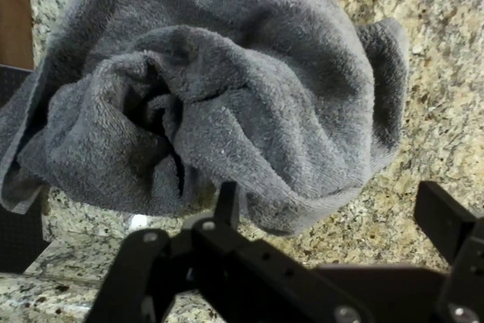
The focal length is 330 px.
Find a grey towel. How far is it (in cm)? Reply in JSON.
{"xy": [187, 94], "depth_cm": 24.1}
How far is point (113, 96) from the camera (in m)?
0.24
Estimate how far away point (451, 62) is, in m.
0.34
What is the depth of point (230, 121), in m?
0.21
